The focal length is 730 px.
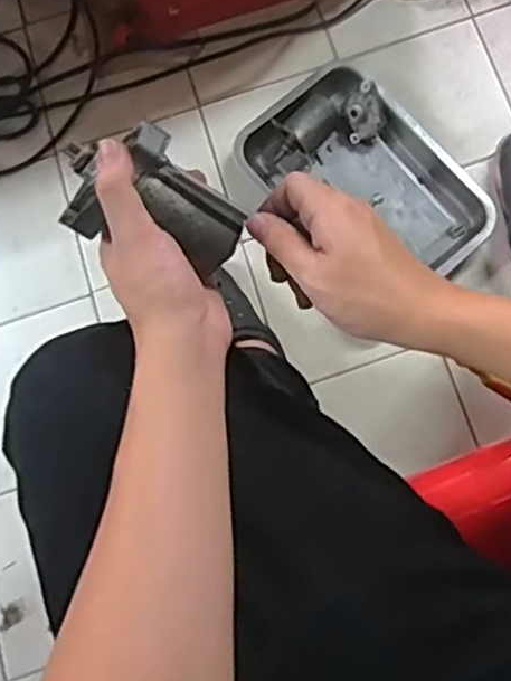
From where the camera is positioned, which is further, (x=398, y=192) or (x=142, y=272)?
(x=398, y=192)

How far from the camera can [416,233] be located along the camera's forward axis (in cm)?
92.7

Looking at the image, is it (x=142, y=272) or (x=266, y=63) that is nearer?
(x=142, y=272)

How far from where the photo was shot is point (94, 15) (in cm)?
101.3

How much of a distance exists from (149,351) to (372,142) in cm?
64.7

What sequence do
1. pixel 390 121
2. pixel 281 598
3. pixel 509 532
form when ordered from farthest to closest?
pixel 390 121 > pixel 509 532 > pixel 281 598

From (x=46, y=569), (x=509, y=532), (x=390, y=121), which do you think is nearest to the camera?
(x=46, y=569)

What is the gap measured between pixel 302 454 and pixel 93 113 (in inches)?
28.53

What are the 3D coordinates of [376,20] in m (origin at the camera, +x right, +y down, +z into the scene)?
(0.167, -0.449, 0.952)

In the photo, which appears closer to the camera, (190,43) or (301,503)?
(301,503)

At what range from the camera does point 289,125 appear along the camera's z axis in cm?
92.1

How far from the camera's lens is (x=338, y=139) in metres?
0.95

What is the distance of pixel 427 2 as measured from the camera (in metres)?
0.94

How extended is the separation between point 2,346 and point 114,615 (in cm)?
71.8

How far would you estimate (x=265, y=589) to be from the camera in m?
0.38

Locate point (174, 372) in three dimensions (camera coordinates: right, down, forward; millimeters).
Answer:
(-39, 14, 387)

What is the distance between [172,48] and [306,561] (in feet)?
2.68

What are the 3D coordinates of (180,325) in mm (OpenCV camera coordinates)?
(-38, -10, 392)

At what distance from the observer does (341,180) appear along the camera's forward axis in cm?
94.5

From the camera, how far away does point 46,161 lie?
100.8 centimetres

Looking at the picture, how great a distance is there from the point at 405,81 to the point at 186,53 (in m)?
0.31

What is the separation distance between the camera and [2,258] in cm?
101.3
